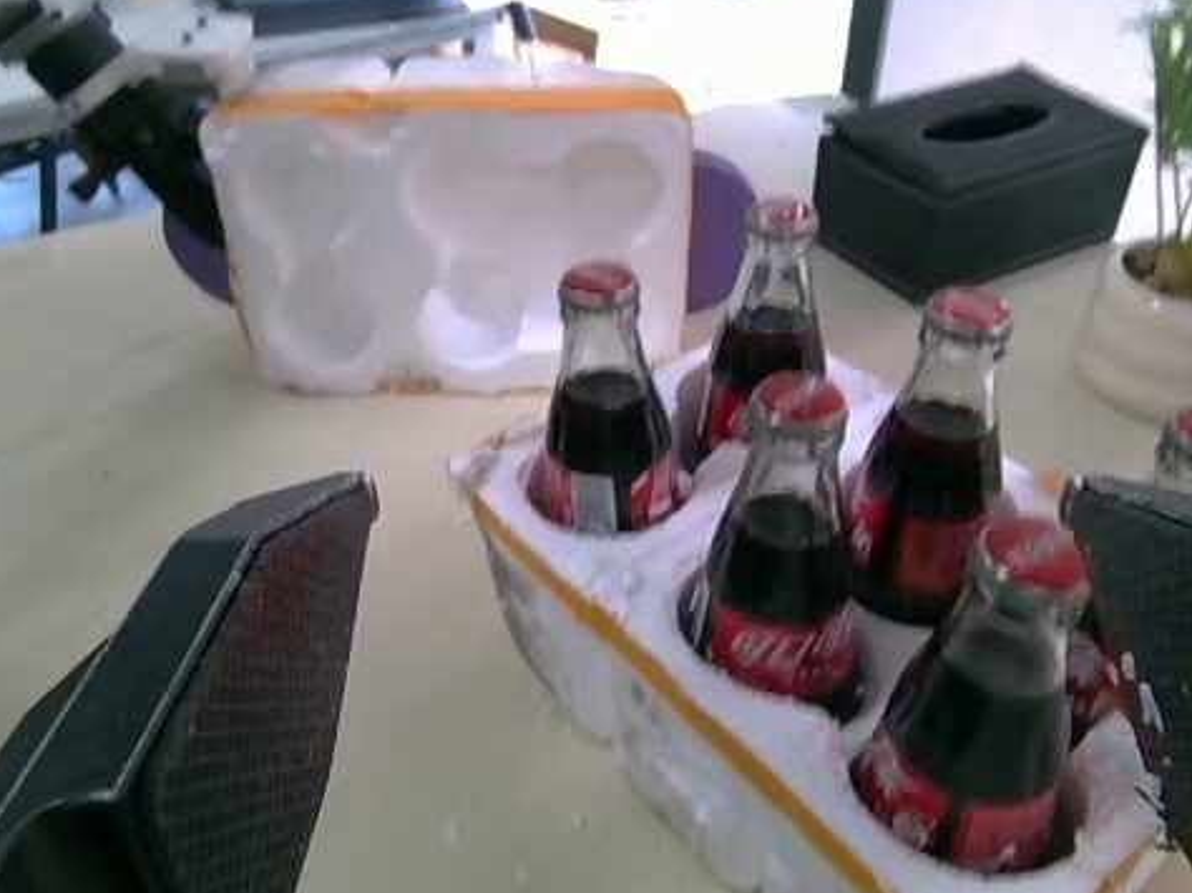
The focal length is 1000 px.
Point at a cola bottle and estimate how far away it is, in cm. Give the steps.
Position in the image: (604, 476)
Edge pixels: (604, 262), (604, 534)
Size in pixels = 534 - 262 = 272 px
True size ≈ 9.4 cm
Distance = focal length * true size / size in pixels = 1000 * 9.4 / 272 = 34.6 cm
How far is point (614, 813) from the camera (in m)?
0.36
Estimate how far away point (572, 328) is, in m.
0.34
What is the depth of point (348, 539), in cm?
9.4
